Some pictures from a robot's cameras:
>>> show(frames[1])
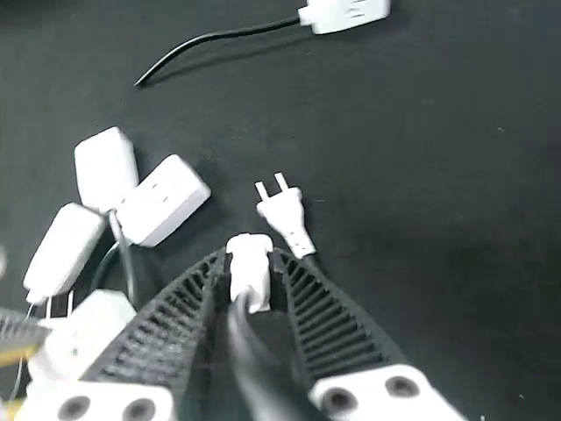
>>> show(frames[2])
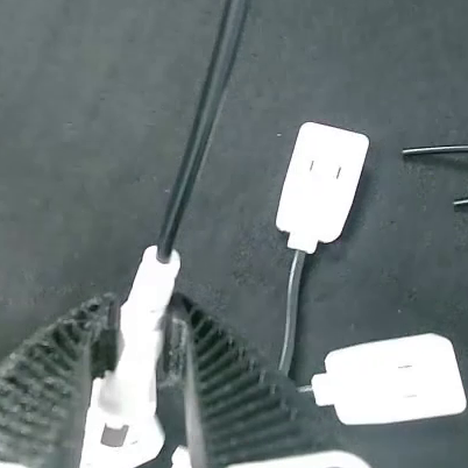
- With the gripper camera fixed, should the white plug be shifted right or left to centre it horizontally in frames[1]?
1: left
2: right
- 2: right
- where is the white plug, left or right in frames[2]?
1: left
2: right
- 2: right
